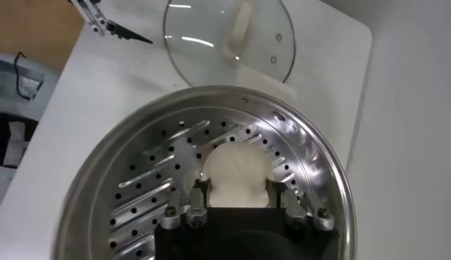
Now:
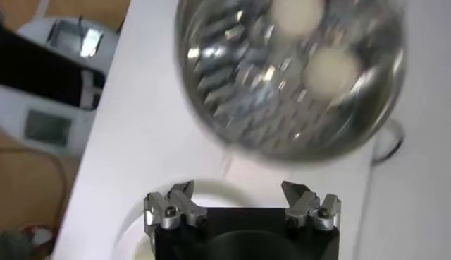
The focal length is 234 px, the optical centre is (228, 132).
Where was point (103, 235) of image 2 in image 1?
out of view
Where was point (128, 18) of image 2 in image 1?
[48, 113]
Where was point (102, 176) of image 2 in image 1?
out of view
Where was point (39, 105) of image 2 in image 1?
out of view
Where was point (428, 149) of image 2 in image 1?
out of view
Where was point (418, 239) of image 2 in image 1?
out of view
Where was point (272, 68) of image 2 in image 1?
hidden
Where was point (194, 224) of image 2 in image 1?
on the gripper
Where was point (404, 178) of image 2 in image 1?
out of view
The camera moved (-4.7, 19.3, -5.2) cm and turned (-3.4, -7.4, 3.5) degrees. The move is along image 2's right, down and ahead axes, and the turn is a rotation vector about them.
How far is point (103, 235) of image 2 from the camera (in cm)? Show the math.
Match in image 1: out of view, so can't triangulate
Depth by eye ≈ 44.2 cm
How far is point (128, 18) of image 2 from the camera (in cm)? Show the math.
Match in image 1: (48, 113)
Lens distortion: small
Corrected for the turn = (48, 113) rotated by (3.4, 7.4, -3.5) degrees = (90, 110)
Shift in y = 110 − 18 = 92 px
Pixels from centre = 110 − 132 = -22 px
Depth = (focal length × move down − pixels from centre × move ahead) / shift = (234 × 19.3 − (-22) × (-5.2)) / 92 = (4516.2 − 114.4) / 92 = 4401.8 / 92 = 47.8 cm
